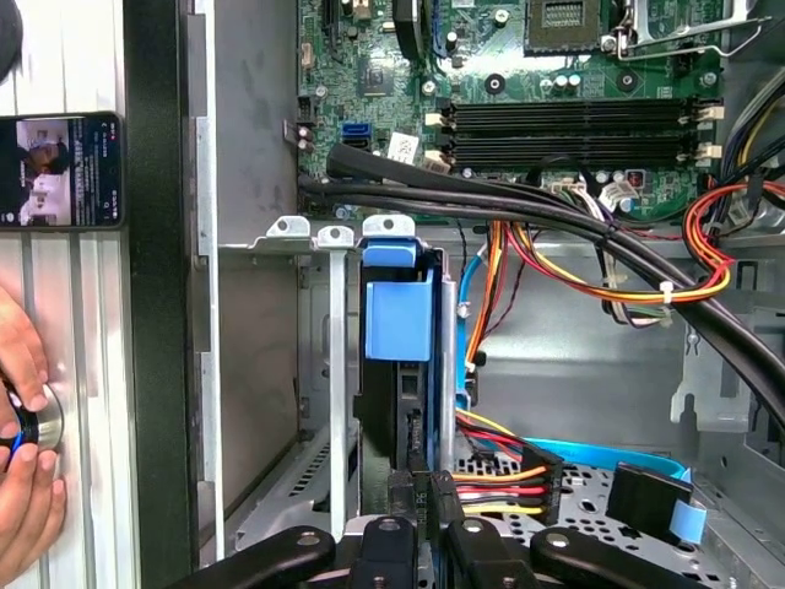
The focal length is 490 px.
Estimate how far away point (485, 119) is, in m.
0.286
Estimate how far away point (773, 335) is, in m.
0.285
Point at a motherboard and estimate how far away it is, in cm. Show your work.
Location: (472, 88)
Opposite edges: (299, 103), (717, 112)
Size in pixels = √((717 - 299)² + (112 - 103)²) = 418 px
True size ≈ 23.6 cm
Depth = focal length · true size / size in pixels = 490 · 23.6 / 418 = 27.7 cm
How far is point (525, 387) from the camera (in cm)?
31.6
